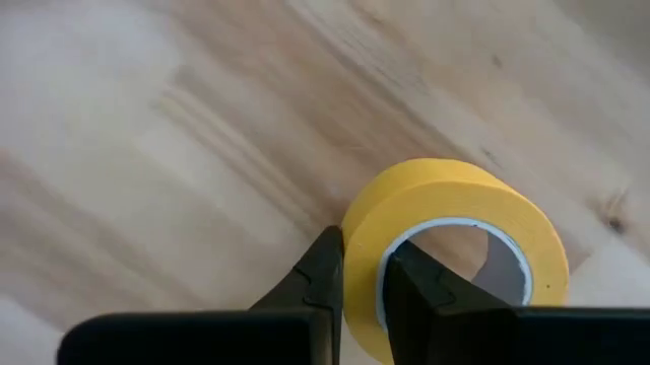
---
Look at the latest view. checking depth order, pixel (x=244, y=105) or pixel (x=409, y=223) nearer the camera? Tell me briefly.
Of the two, pixel (x=244, y=105) and pixel (x=409, y=223), the one nearest the camera is pixel (x=409, y=223).
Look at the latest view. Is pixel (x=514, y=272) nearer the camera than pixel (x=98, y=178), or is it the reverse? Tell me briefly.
For pixel (x=514, y=272) versus pixel (x=98, y=178), closer to the camera is pixel (x=514, y=272).
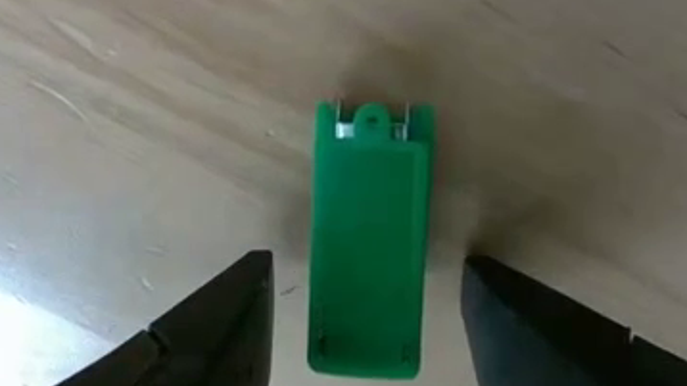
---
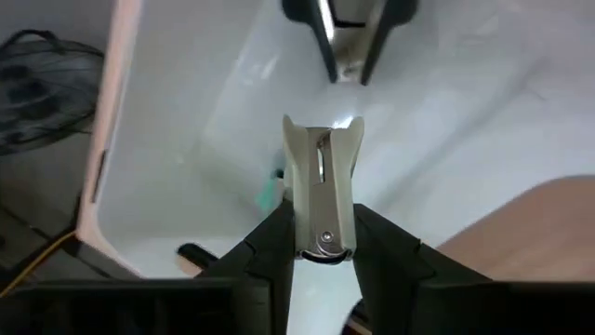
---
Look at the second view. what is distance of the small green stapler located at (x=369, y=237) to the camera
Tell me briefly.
The distance between the lens and the small green stapler located at (x=369, y=237) is 8.5 cm.
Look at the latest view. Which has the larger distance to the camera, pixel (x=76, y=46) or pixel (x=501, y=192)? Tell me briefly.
Of the pair pixel (x=76, y=46) and pixel (x=501, y=192), the one farther out is pixel (x=76, y=46).
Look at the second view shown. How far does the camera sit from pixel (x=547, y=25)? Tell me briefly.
Looking through the camera, pixel (x=547, y=25) is about 9.1 cm away.
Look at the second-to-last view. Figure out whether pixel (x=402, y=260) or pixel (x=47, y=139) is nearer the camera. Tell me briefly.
Comparing pixel (x=47, y=139) with pixel (x=402, y=260), the nearer to the camera is pixel (x=402, y=260).
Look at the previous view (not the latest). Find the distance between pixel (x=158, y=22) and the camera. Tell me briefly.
The distance between the lens and pixel (x=158, y=22) is 9.7 cm.
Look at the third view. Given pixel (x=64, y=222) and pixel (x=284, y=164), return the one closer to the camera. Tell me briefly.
Checking pixel (x=64, y=222) against pixel (x=284, y=164), the one with less depth is pixel (x=284, y=164).
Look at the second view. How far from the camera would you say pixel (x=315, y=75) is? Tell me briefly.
The camera sees pixel (x=315, y=75) at a depth of 9.8 cm.
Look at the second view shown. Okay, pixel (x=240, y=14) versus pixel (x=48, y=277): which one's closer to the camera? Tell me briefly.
Looking at pixel (x=240, y=14) and pixel (x=48, y=277), the camera sits closer to pixel (x=240, y=14).
